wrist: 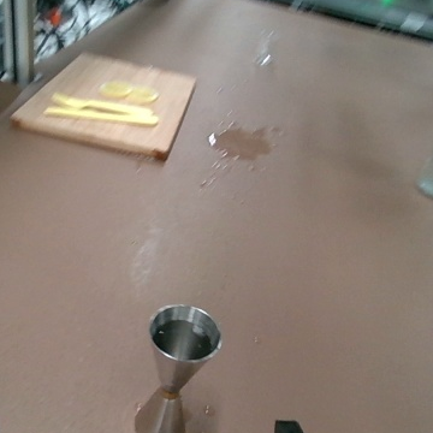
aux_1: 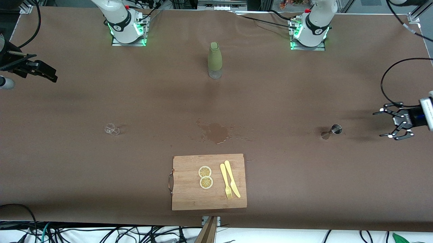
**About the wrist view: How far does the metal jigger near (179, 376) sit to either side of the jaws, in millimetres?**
18 millimetres right

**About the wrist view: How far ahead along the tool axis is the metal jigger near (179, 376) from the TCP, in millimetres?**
139 millimetres

